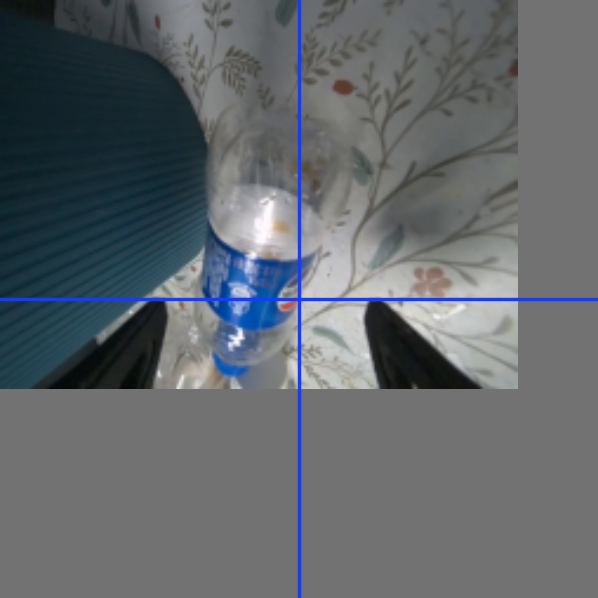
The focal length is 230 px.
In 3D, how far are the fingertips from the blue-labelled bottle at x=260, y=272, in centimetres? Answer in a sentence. I estimate 1.8cm.
